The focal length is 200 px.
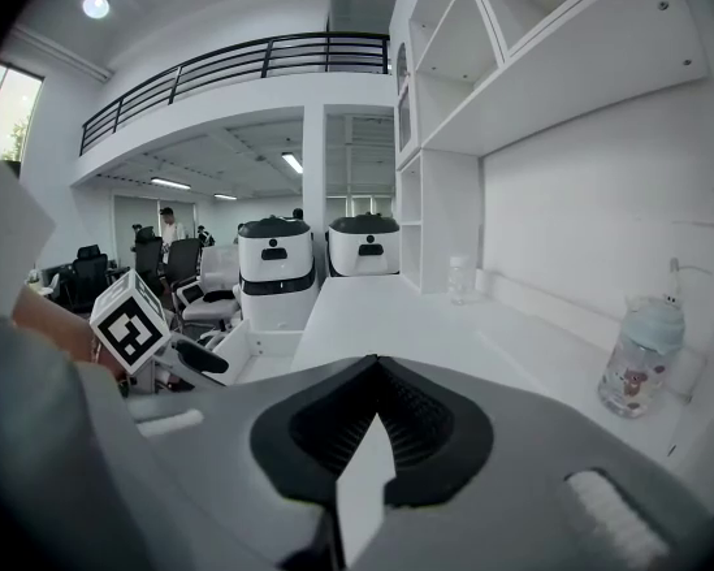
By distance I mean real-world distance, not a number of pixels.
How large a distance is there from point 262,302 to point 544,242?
1.479 meters

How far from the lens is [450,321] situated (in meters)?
0.458

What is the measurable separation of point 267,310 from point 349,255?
681 millimetres

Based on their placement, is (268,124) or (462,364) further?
(268,124)

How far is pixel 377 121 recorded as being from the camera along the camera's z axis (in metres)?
2.069

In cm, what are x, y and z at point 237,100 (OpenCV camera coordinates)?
(-141.5, -198.0, 146.9)

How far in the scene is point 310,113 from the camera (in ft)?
5.147

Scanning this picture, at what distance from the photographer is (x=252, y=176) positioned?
4132mm

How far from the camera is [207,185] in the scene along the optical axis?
4.074 m

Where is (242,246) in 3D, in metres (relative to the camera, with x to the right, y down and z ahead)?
(-0.773, -0.245, 1.222)

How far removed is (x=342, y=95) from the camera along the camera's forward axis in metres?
1.504

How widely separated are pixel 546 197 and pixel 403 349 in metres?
0.515

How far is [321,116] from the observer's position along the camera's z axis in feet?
5.194

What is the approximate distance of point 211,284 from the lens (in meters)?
1.629

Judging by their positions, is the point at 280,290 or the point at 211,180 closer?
the point at 280,290

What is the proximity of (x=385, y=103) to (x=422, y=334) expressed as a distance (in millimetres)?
2315

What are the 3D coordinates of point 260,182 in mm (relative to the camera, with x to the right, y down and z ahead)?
(-2465, -2488, 4300)

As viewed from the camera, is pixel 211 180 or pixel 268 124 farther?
pixel 211 180

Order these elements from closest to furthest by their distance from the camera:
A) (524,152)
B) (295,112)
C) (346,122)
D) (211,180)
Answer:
(524,152), (295,112), (346,122), (211,180)

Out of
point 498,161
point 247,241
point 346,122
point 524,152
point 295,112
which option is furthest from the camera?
point 346,122

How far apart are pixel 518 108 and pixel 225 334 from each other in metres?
2.173

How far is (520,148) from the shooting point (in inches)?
14.31

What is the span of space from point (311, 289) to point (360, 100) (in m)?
1.966
